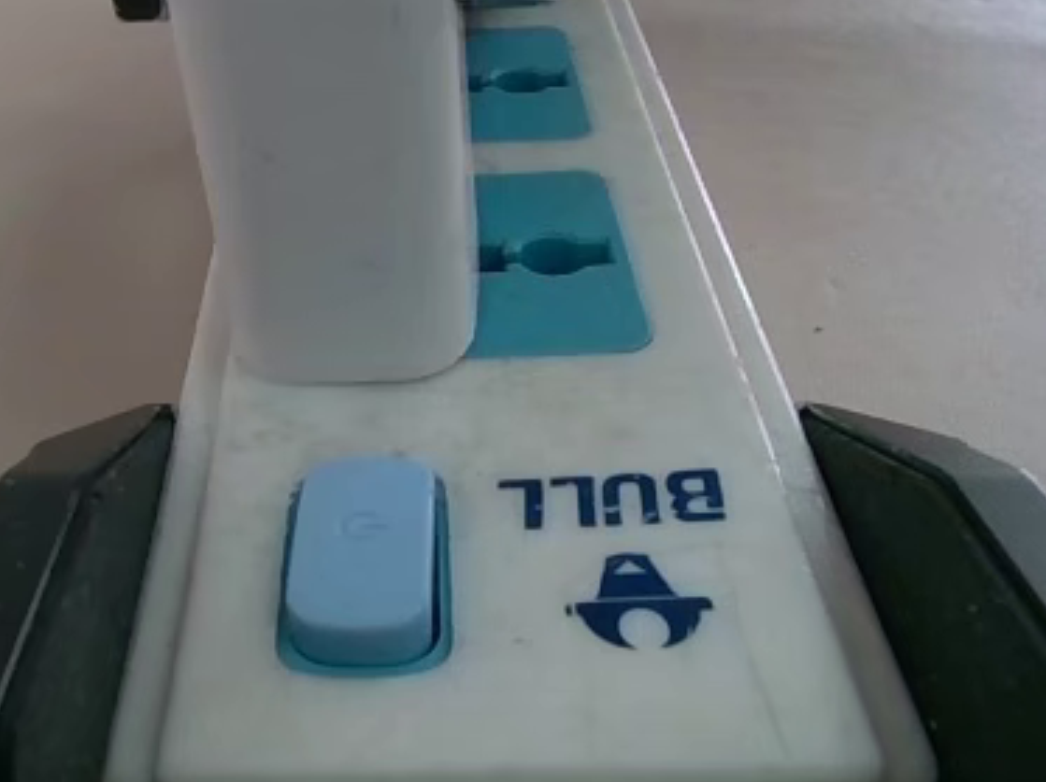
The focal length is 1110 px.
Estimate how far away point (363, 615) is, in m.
0.08
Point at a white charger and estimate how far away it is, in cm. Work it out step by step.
Pixel: (318, 74)
Opposite edges: (180, 73), (463, 61)
Span in the image = √((463 − 180)² + (73 − 61)²) = 283 px
Physical span ≈ 2.3 cm
Depth = focal length × physical span / span in the image = 1110 × 2.3 / 283 = 9.0 cm
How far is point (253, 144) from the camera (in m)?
0.09
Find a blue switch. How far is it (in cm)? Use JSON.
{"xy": [363, 570], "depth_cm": 8.0}
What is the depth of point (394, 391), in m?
0.10
